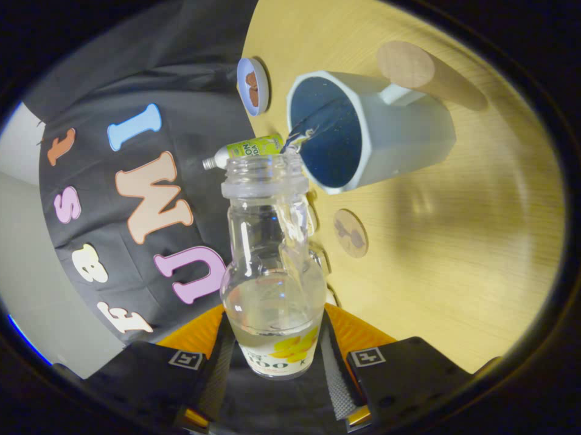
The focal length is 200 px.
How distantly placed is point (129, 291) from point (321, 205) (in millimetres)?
980

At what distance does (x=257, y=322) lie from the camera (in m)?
0.089

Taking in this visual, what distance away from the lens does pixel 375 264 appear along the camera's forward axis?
278 millimetres

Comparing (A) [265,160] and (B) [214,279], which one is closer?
(A) [265,160]

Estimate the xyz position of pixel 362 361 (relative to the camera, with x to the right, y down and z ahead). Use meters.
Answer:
(0.032, 0.070, 0.060)

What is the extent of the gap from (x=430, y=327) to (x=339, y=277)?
0.247 m

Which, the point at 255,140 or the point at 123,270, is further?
the point at 123,270

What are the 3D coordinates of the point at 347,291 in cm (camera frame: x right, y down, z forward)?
(12.6, 18.6, 39.8)

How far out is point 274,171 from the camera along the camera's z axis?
84 millimetres

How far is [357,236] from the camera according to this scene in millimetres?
300

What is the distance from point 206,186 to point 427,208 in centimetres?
74.2

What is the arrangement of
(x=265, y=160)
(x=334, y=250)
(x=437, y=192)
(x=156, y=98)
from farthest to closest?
(x=156, y=98) > (x=334, y=250) > (x=437, y=192) > (x=265, y=160)

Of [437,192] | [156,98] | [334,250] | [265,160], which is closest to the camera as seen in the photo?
[265,160]

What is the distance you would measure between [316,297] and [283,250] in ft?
0.120

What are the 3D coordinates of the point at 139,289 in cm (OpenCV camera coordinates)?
(-70.7, 38.1, 68.0)

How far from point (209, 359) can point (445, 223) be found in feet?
0.713

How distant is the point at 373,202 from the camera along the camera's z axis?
242mm

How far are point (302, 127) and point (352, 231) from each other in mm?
233

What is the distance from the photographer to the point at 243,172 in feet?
0.272

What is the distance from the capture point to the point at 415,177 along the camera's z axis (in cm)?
16.7

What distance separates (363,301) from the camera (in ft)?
1.123

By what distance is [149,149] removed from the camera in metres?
0.623
